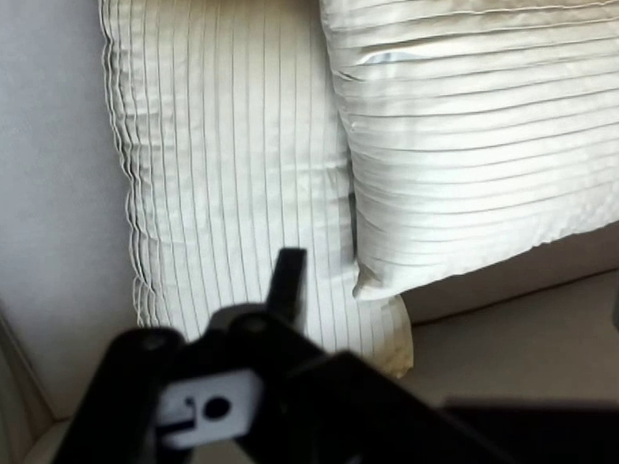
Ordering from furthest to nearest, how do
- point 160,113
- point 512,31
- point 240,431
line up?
point 160,113, point 512,31, point 240,431

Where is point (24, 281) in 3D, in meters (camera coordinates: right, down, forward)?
(-0.306, 0.053, 0.646)

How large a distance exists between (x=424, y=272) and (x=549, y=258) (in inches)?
9.90

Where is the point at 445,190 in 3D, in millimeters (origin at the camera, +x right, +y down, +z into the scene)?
(102, -31, 428)

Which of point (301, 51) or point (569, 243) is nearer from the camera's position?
point (301, 51)

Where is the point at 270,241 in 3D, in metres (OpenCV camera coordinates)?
(-0.033, 0.008, 0.505)

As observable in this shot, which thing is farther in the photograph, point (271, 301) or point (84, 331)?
point (84, 331)

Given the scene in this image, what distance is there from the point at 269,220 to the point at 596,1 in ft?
1.001

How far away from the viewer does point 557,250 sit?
2.166 ft

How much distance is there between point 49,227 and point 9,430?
23.0 centimetres

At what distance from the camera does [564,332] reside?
583mm

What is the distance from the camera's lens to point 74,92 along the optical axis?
0.575m

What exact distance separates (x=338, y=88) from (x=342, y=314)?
219 mm

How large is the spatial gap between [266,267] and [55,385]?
0.351 metres

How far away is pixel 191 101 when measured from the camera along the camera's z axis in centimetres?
47.0

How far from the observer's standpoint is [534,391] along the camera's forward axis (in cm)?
52.7

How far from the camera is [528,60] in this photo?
1.295 ft

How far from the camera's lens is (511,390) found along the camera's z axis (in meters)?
0.535

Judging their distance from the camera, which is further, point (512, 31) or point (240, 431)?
point (512, 31)

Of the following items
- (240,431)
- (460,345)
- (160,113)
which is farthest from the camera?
(460,345)

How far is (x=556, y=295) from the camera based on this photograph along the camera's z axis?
644mm

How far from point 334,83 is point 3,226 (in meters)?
0.398

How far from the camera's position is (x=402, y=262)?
478mm
